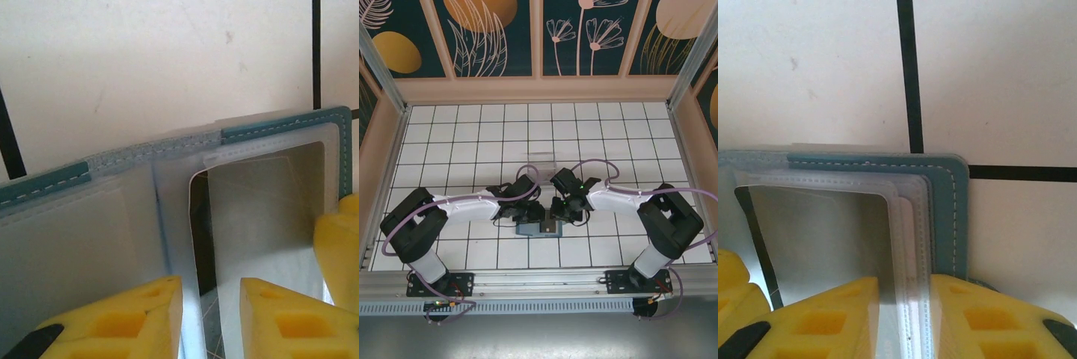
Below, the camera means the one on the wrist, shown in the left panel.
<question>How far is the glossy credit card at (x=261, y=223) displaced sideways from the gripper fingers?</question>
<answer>Right 0.02 m.</answer>
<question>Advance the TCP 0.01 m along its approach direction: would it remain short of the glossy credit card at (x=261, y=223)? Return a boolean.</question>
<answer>True</answer>
